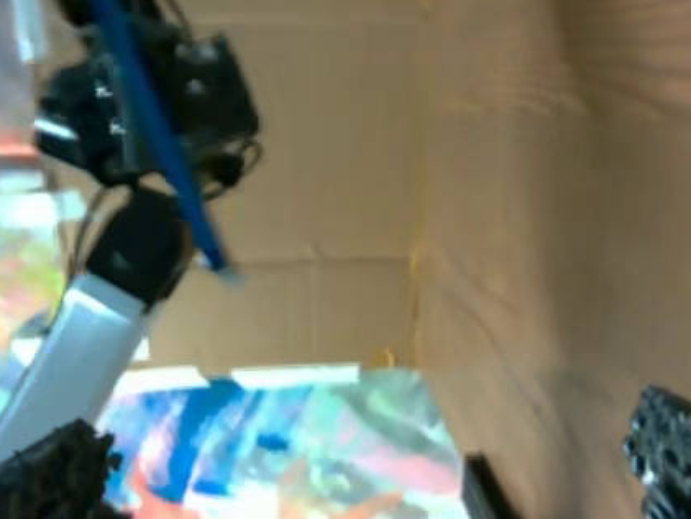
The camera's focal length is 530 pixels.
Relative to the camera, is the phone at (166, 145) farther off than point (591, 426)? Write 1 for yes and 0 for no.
0
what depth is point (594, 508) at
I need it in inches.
Approximately 14.7 inches.
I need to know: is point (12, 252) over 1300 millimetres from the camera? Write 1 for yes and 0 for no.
0
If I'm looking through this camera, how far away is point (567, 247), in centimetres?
Approximately 39.8 centimetres.
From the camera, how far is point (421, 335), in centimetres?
Approximately 90.2 centimetres.
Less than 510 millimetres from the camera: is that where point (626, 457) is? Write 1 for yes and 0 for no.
1
